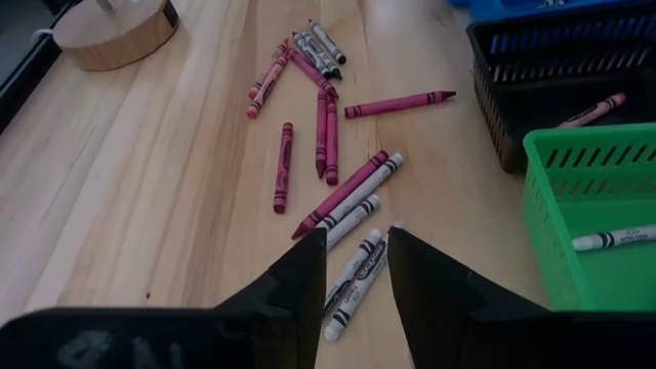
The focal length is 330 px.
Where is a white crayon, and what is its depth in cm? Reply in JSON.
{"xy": [367, 246], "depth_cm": 20.5}
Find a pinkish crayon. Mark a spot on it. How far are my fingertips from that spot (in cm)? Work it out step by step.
Where the fingertips would meet: pixel (361, 245), depth: about 11.0 cm
Pinkish crayon: pixel (432, 97), depth: about 27.0 cm
Forward = object depth - fingertip depth = 27.0 - 11.0 = 16.0 cm
Right of the fingertips: about 7.3 cm
Down from the fingertips: about -9.2 cm
Distance = sqrt(forward^2 + right^2 + down^2) = sqrt(16.0^2 + 7.3^2 + (-9.2)^2) = 19.8 cm
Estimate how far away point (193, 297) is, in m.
0.210
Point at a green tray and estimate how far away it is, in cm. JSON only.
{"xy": [590, 173], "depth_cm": 18.8}
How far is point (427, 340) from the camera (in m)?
0.075
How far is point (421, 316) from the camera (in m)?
0.078
